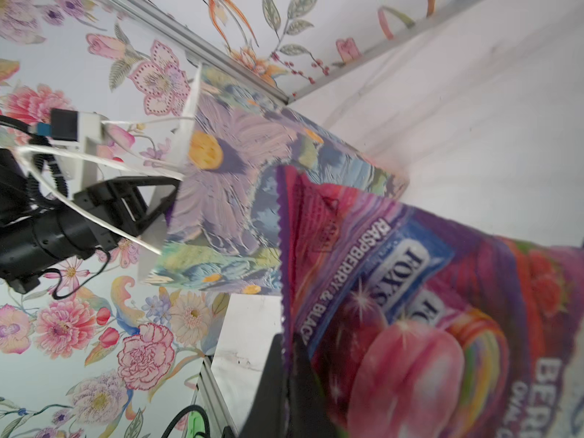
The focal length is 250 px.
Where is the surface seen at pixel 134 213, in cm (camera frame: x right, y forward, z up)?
(-18.4, 28.0, 0.6)

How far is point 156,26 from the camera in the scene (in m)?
0.546

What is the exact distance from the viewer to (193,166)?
17.3cm

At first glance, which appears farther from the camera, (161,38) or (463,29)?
(161,38)

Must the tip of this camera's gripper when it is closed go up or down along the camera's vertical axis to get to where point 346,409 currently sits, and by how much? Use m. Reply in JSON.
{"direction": "down", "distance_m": 0.018}

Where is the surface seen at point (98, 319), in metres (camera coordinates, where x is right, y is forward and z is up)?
(-0.449, 0.563, -0.217)

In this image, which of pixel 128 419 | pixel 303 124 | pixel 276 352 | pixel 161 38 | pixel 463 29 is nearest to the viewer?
pixel 276 352

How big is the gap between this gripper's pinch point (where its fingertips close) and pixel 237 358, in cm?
53.9

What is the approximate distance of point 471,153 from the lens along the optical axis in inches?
10.68

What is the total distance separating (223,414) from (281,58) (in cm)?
77.7

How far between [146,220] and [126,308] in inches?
17.08

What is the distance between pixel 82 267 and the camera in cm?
53.8

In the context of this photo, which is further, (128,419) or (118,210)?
(128,419)

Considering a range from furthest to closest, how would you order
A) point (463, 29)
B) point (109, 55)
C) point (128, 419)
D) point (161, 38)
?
point (128, 419) > point (161, 38) > point (109, 55) > point (463, 29)

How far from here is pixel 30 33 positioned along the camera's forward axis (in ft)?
1.466

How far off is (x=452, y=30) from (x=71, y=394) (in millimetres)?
963

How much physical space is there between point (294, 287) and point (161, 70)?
0.685 m

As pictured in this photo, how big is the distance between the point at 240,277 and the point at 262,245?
4.4cm

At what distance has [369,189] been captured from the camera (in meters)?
0.286

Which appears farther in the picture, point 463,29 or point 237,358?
point 237,358

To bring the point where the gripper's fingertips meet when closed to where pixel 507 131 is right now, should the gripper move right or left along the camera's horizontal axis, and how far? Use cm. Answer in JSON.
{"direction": "right", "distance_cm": 22.1}

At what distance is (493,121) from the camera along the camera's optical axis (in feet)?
0.860

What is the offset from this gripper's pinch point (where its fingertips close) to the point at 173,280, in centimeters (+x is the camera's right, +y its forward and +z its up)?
(-10.1, 11.9, -0.4)

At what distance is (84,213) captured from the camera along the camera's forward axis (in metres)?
0.245

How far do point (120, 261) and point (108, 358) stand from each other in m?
0.217

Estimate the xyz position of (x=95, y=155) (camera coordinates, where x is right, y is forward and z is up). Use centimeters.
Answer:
(-22.5, 27.1, 6.8)

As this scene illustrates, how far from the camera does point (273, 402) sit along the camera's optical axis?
0.064m
